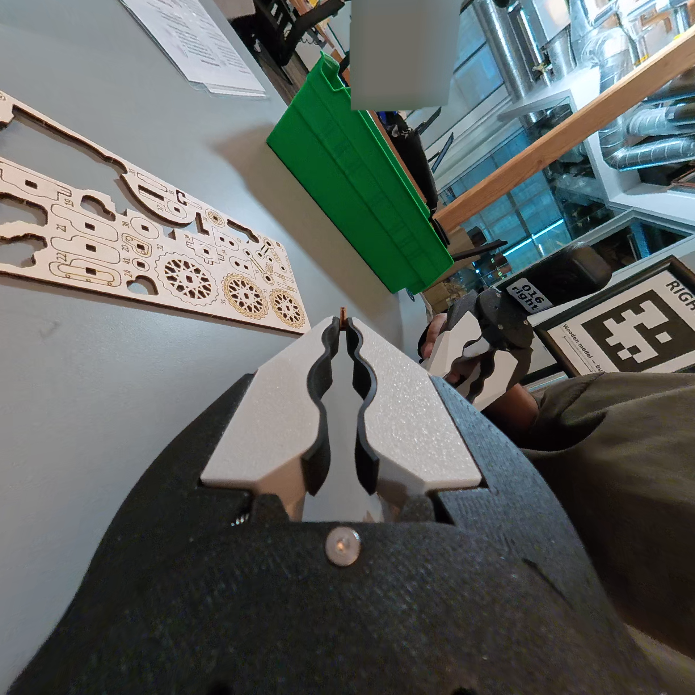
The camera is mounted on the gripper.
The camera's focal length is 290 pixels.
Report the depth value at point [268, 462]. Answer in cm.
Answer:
6.8 cm.
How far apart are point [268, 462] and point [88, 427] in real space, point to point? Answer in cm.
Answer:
7.3 cm.
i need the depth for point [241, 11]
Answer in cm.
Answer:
211.3 cm.
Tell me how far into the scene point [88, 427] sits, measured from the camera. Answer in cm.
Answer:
9.7 cm.
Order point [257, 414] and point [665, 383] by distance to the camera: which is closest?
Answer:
Point [257, 414].
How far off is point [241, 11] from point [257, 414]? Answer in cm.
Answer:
327.2 cm.
